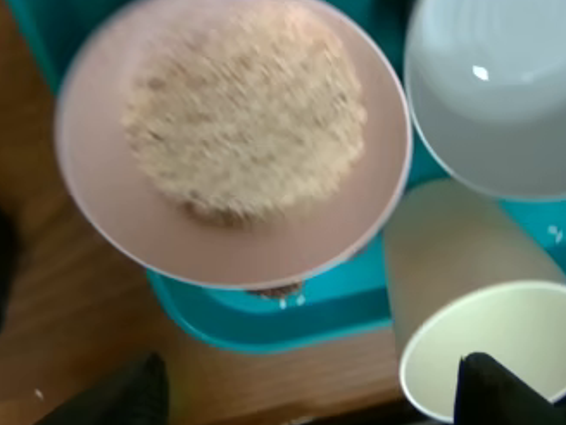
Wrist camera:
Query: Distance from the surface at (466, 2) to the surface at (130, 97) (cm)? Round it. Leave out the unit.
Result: 13
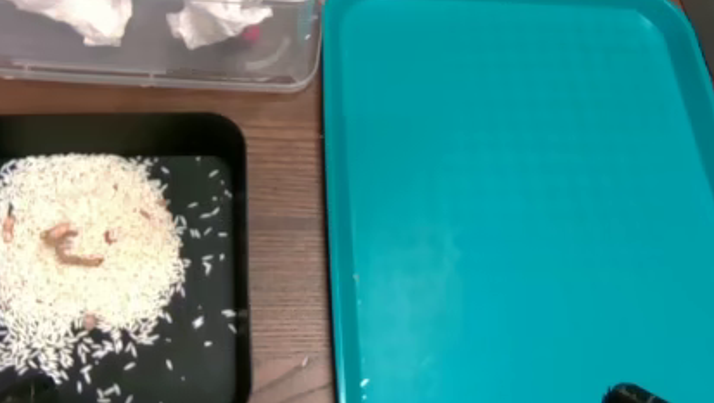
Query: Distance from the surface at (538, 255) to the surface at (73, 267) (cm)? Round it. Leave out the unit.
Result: 30
